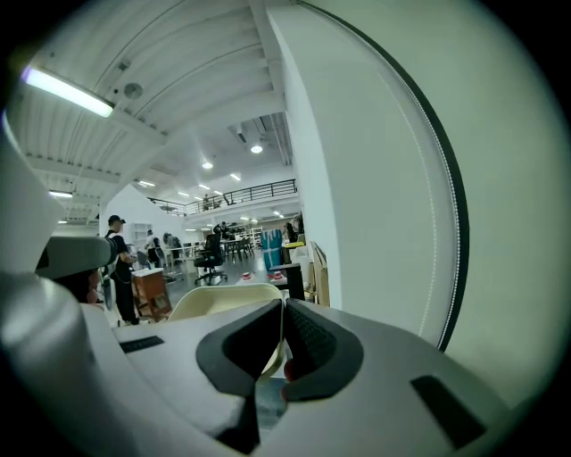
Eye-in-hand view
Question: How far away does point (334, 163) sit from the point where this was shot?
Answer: 15.9 centimeters

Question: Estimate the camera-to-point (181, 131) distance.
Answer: 148.3 centimeters

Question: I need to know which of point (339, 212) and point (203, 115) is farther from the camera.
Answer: point (203, 115)

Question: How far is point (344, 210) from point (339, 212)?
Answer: 0.8 centimeters

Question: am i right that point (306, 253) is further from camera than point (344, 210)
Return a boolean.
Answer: true

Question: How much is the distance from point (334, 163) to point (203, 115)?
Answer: 234.1 centimeters

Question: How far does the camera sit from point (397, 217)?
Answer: 14.9 centimeters

